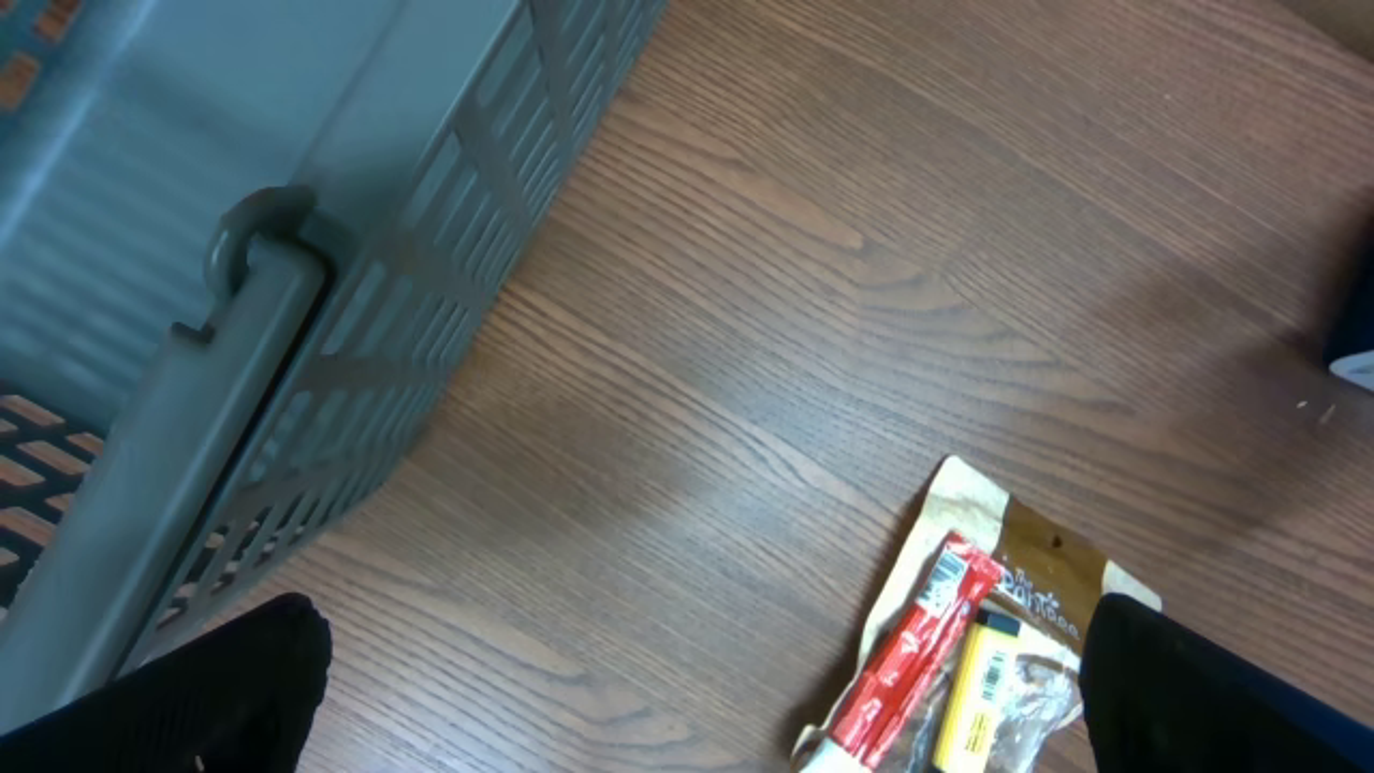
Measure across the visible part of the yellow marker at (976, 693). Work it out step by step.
Actual size ~ 2.8 cm
Opposite edges: (954, 687), (1003, 702)
Apparent size = sqrt((1003 - 954)**2 + (702 - 687)**2) = 51 px
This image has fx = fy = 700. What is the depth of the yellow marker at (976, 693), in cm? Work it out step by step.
Distance = focal length * actual size / apparent size = 700 * 2.8 / 51 = 38.4 cm
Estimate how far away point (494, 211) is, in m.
0.26
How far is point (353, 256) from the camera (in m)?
0.14
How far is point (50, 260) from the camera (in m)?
0.36
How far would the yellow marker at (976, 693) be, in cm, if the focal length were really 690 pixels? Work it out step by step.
Distance = focal length * actual size / apparent size = 690 * 2.8 / 51 = 37.9 cm
